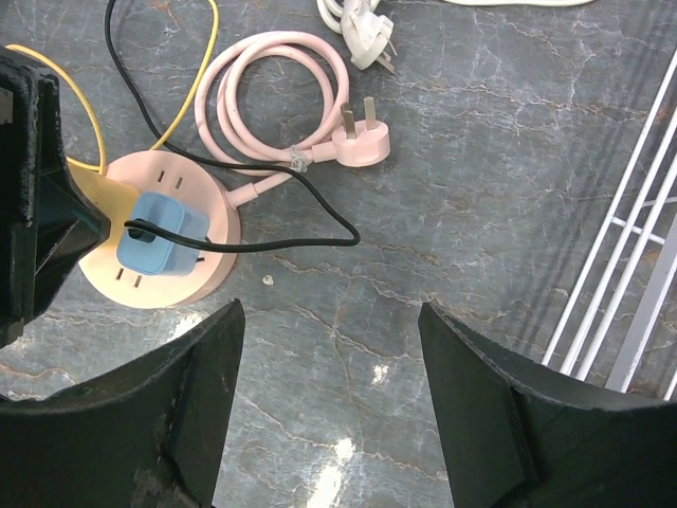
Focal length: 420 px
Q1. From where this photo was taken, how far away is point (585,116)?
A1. 28.2 cm

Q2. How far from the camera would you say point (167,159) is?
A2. 26.1 cm

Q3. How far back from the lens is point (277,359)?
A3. 27.7 cm

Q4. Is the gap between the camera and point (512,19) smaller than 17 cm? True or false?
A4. false

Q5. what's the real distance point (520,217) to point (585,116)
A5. 8.4 cm

